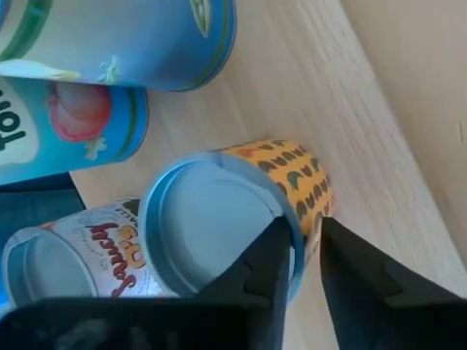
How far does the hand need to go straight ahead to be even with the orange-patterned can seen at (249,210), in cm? 0.9cm
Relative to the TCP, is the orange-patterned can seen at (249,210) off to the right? No
